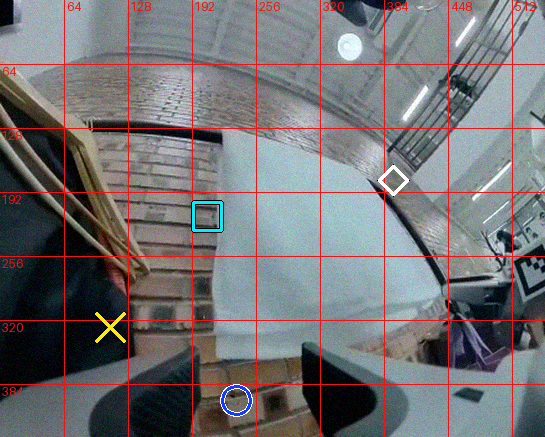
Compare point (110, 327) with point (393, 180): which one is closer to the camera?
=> Point (110, 327) is nearer the lens.
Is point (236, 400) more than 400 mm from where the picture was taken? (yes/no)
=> no
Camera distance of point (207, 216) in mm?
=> 456 mm.
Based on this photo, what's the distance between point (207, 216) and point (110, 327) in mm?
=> It comes to 333 mm.
